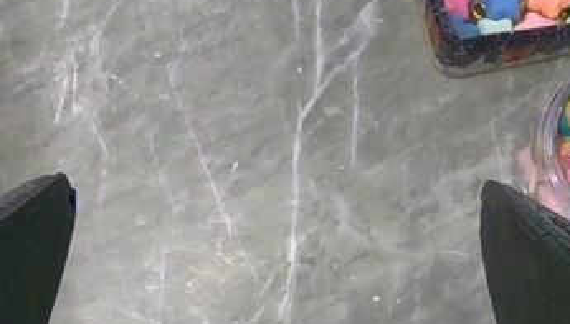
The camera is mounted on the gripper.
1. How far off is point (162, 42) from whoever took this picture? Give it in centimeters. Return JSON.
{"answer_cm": 39.3}
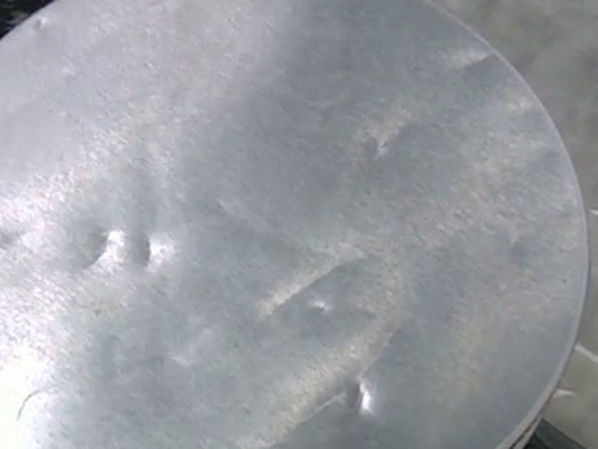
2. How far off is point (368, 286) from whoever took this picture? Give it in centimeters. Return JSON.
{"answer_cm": 9.5}
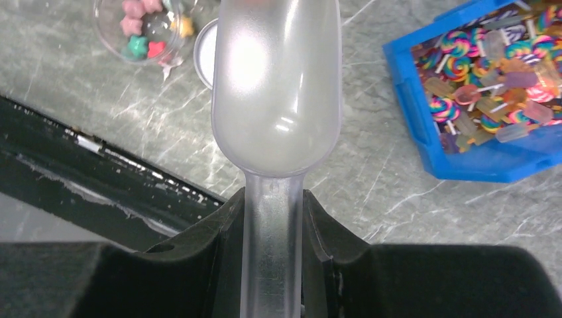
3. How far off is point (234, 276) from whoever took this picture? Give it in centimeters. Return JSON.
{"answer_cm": 9.3}
